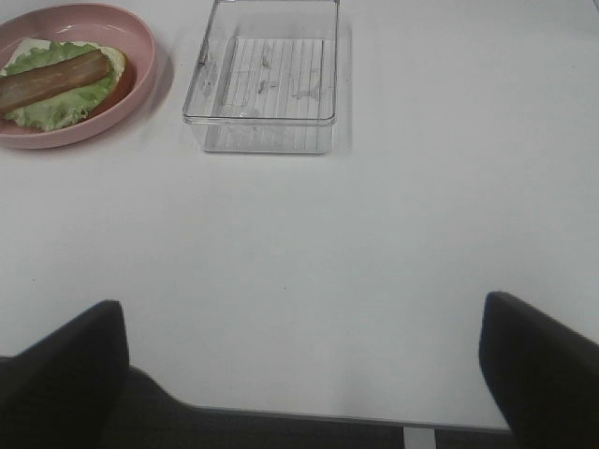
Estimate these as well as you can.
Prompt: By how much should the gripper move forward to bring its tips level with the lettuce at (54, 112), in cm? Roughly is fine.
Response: About 35 cm

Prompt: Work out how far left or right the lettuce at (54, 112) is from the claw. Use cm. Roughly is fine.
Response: 22 cm left

